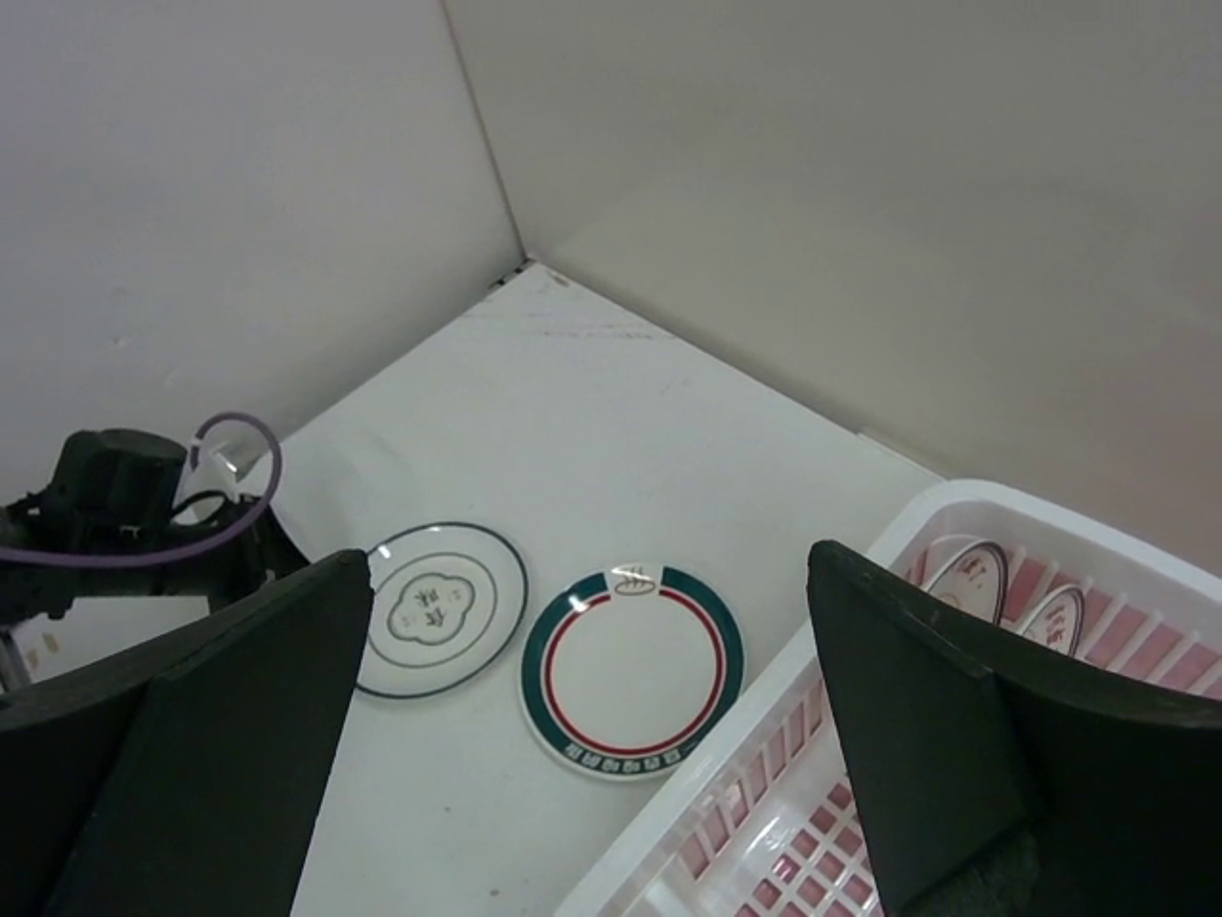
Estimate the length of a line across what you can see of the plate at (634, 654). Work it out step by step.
Actual size ≈ 17.9 cm
Edges: (554, 753), (702, 583)
Size in the image = sqrt((702 - 554)^2 + (753 - 583)^2) = 225 px
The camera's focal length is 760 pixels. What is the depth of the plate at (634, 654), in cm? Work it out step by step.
Distance from the camera = focal length * actual size / size in the image = 760 * 17.9 / 225 = 60.5 cm
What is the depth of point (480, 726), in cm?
59.5
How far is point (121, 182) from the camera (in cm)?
65.9
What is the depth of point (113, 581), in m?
0.515
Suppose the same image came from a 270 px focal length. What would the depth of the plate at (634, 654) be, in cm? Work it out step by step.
Distance from the camera = focal length * actual size / size in the image = 270 * 17.9 / 225 = 21.5 cm
